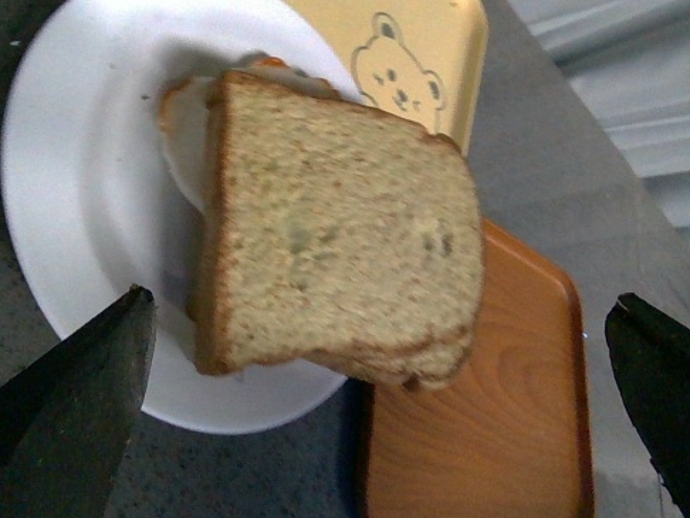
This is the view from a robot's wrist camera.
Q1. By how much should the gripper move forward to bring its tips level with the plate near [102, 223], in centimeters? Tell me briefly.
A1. Approx. 10.3cm.

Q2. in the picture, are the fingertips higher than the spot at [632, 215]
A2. No.

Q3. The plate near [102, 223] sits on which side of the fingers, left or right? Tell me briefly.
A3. Easy: left.

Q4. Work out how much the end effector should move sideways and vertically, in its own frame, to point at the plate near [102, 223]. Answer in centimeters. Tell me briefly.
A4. Shift 9.4cm left and 4.9cm down.

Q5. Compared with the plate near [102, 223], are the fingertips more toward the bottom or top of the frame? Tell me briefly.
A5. The fingertips are nearer the bottom of the frame than the plate near [102, 223].

